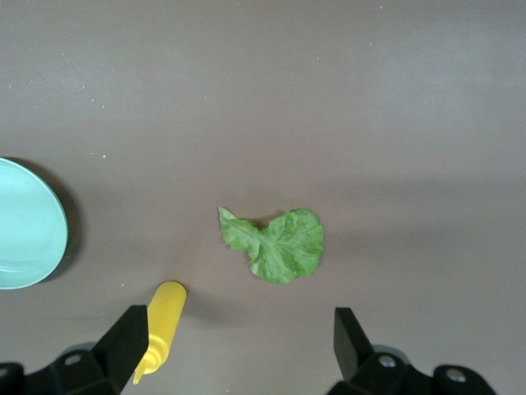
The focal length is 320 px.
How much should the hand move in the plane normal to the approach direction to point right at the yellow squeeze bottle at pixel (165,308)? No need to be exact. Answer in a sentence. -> Go 123 millimeters left and 121 millimeters down.
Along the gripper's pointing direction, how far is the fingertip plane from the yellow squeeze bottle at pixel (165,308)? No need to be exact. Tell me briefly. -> Around 260 millimeters to go.
